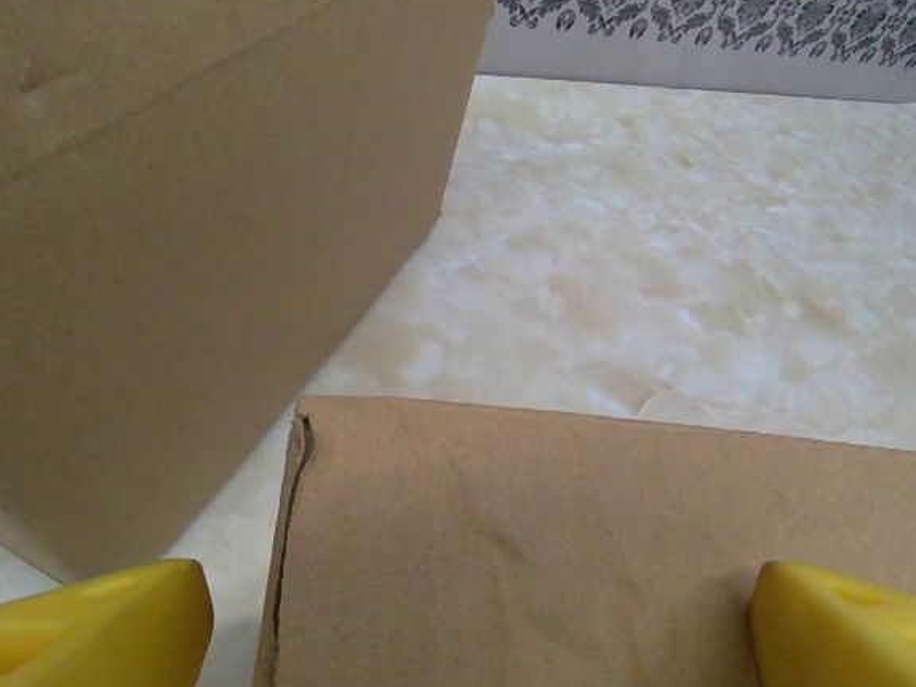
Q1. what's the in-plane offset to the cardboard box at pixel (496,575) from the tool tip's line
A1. right: 2 millimeters, then up: 4 millimeters

